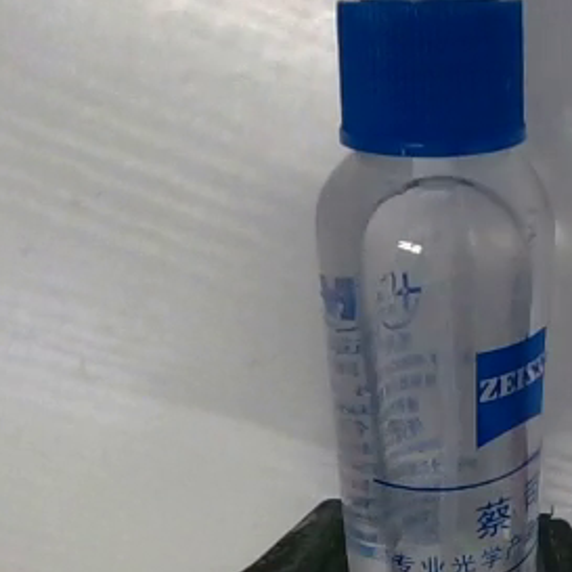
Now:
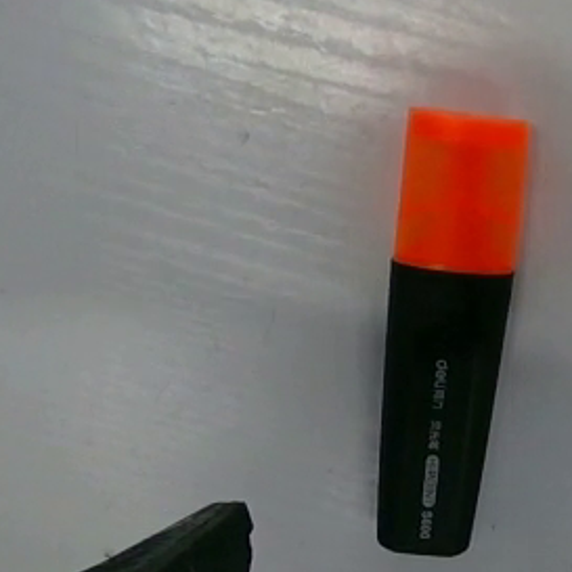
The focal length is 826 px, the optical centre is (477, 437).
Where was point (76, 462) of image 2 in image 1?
out of view
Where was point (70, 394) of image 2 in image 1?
out of view
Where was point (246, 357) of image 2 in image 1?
out of view
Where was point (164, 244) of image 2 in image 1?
out of view
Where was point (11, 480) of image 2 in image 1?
out of view
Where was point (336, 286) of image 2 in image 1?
out of view
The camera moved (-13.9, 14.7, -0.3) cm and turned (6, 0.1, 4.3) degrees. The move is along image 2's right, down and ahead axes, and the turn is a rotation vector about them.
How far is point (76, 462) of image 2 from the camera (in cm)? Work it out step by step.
Match in image 1: out of view, so can't triangulate
Estimated depth ≈ 20.7 cm
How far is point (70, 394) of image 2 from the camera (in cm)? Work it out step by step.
Match in image 1: out of view, so can't triangulate
Estimated depth ≈ 20.1 cm
